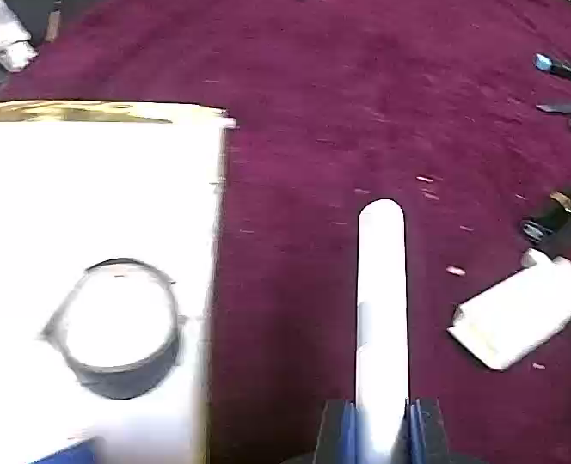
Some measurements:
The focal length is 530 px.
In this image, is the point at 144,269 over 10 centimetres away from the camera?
Yes
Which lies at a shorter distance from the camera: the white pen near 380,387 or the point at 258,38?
The white pen near 380,387
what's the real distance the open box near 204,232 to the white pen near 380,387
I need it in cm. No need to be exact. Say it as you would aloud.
Twelve centimetres
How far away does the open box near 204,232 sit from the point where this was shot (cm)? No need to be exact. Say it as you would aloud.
Twenty-one centimetres
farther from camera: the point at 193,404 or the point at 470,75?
The point at 470,75
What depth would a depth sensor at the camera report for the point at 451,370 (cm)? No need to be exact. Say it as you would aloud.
Twenty-three centimetres
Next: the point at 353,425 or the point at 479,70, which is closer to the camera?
The point at 353,425
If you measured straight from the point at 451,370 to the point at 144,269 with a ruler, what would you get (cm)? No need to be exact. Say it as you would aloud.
Fifteen centimetres
